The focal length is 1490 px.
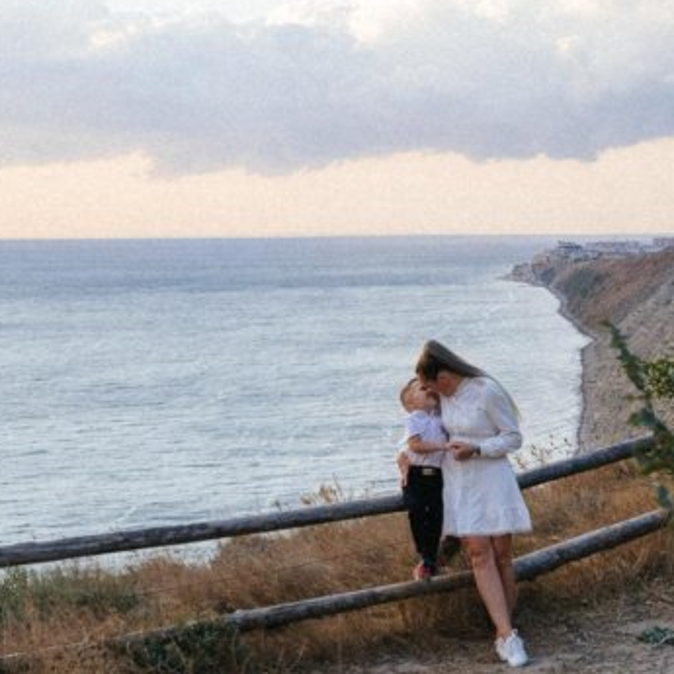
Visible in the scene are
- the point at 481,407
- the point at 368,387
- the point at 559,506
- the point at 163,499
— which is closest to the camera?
the point at 481,407

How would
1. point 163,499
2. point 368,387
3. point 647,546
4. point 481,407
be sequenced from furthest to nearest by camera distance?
point 368,387 → point 163,499 → point 647,546 → point 481,407

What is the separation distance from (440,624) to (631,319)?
64.2 metres

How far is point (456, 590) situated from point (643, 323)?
57.8 meters

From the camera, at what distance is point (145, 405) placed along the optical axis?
6001cm

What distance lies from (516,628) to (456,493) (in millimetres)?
1210

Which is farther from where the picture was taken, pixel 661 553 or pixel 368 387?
pixel 368 387

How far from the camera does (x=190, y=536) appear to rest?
9118 millimetres

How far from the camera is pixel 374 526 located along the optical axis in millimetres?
13194

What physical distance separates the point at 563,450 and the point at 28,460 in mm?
20456

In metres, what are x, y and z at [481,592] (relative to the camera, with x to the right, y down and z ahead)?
(0.91, 1.61, 9.29)

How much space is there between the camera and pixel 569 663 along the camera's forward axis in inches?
355

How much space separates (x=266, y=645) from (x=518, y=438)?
6.66 feet

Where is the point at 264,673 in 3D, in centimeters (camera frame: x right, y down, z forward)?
(-44, 206, 903)

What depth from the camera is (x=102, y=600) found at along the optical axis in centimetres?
1093

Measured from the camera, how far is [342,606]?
926 cm

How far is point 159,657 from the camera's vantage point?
28.7ft

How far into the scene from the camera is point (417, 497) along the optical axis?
9.47 metres

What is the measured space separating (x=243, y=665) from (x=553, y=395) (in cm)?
4397

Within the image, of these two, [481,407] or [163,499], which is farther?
[163,499]

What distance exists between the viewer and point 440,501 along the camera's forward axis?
377 inches

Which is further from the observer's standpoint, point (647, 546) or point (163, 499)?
point (163, 499)

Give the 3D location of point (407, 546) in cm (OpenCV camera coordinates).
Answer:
(51, 150, 1066)
